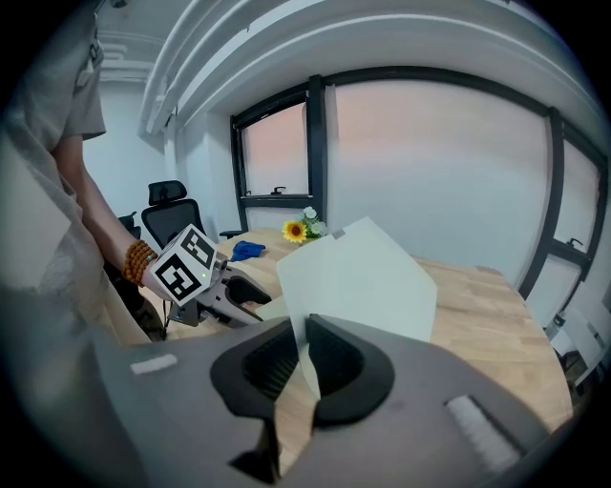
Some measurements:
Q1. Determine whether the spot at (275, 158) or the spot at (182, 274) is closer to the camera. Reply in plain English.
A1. The spot at (182, 274) is in front.

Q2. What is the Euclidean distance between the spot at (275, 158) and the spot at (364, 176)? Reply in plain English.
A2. I'd say 744 millimetres.

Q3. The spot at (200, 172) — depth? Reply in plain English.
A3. Around 1161 millimetres.

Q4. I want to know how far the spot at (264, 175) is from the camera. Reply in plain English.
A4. Roughly 1226 millimetres.

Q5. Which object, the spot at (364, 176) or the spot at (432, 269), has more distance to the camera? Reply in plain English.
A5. the spot at (364, 176)

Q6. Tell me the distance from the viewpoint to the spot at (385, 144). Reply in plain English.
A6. The depth is 702 millimetres.

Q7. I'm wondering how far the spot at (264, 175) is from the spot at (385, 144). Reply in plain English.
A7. My estimate is 1003 millimetres.

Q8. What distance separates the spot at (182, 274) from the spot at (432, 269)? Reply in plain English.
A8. Best guess: 687 millimetres.

